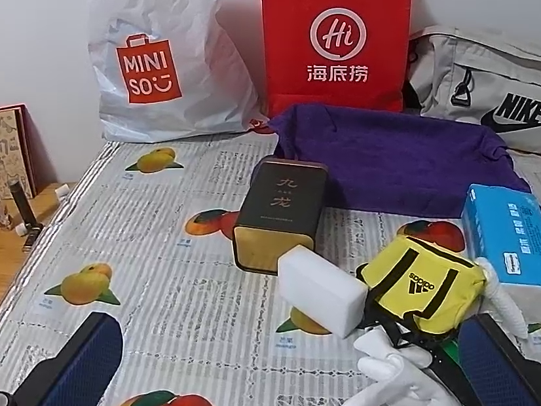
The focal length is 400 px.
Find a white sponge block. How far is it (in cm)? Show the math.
Location: (323, 289)
Endpoints: (278, 261), (362, 318)
Size in pixels = √((362 − 278)² + (318 − 261)²) = 102 px
Actual size ≈ 9.1 cm
Depth = focal length × actual size ÷ size in pixels = 400 × 9.1 ÷ 102 = 35.7 cm
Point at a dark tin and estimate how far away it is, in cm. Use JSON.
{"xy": [279, 215], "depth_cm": 38.7}
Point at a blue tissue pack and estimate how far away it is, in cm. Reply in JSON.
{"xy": [513, 245], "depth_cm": 35.4}
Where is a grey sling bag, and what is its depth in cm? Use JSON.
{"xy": [507, 94], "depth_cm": 57.0}
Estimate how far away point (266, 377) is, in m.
0.314
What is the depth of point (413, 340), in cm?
30.1
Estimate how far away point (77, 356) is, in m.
0.082
